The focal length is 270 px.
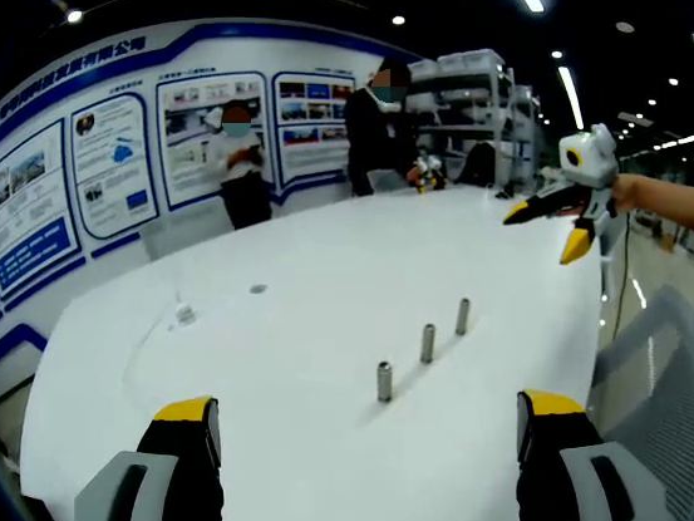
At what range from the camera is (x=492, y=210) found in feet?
3.44

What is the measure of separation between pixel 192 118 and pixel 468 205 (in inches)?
80.14

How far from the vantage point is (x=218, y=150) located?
176.9 cm

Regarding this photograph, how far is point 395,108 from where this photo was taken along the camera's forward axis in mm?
1529

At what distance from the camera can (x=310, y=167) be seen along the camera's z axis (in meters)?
2.44

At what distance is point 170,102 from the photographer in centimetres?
143.8

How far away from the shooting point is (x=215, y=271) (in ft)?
2.20

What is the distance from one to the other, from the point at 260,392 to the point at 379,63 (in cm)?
341.6

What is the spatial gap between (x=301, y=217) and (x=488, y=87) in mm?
2513

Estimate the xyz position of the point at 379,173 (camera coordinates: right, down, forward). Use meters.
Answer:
(0.191, -0.524, 1.536)

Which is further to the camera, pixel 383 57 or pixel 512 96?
pixel 383 57

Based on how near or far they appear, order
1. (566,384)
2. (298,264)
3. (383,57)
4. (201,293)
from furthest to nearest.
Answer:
(383,57)
(298,264)
(201,293)
(566,384)

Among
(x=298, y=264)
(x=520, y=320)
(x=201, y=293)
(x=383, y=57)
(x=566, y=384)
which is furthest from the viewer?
(x=383, y=57)

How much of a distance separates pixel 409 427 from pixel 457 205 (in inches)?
43.53

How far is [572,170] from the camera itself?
24.1 cm

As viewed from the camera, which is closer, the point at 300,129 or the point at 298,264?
the point at 298,264

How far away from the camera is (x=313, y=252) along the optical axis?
72.4cm

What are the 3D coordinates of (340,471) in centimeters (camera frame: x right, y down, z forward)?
(-0.9, 20.1, 19.6)

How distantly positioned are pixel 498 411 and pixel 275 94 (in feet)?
8.33

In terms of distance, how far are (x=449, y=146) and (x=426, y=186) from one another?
7.903 ft

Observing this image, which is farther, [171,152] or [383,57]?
[383,57]

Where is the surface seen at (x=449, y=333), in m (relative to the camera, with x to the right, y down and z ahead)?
(0.154, 0.108, 0.367)

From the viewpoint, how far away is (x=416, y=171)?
56.63 inches
